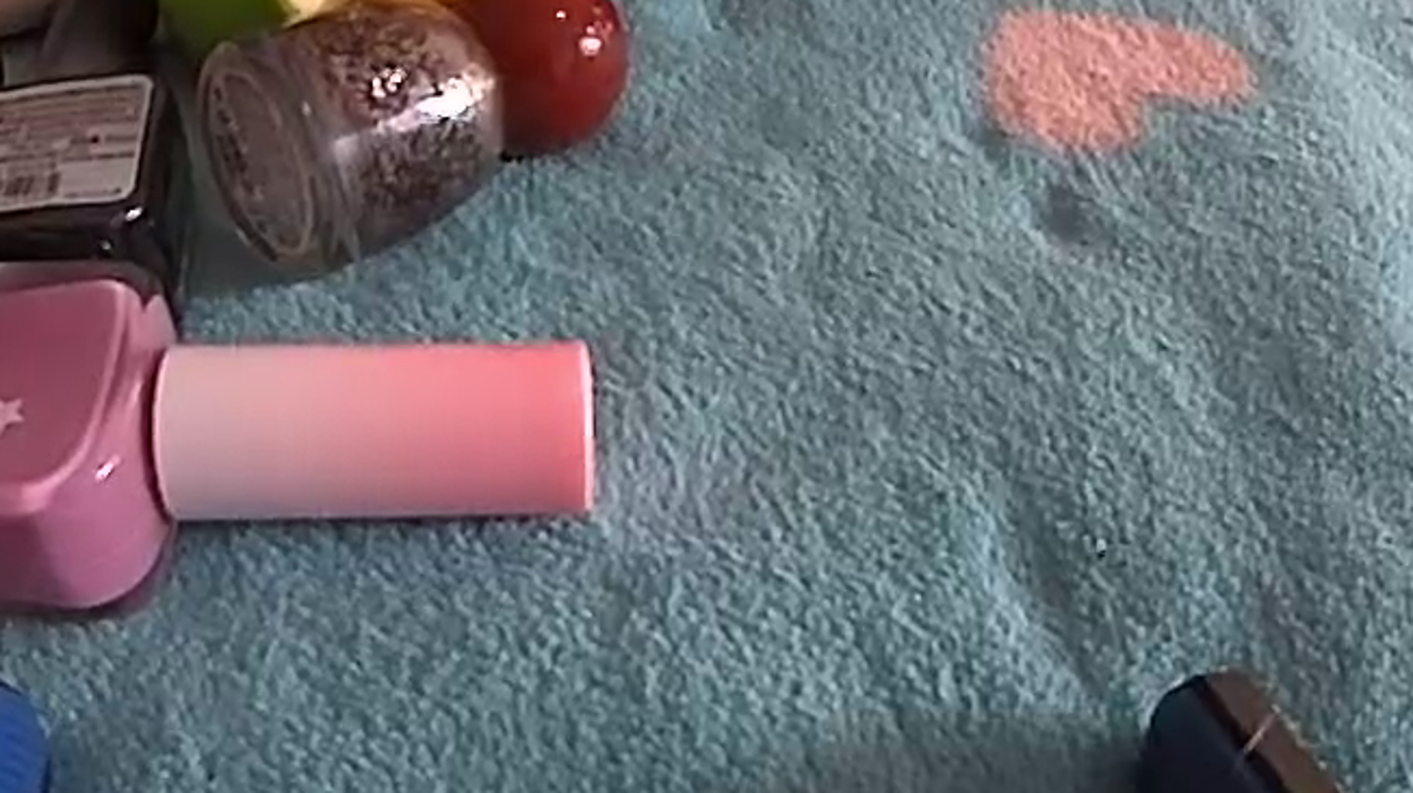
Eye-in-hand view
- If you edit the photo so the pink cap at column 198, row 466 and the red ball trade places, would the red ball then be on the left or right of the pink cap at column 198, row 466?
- Left
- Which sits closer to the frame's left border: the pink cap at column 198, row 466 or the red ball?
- The pink cap
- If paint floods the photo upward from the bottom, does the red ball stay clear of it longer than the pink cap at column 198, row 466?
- Yes
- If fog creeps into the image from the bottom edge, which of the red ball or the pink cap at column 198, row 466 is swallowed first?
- The pink cap
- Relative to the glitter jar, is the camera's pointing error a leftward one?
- No
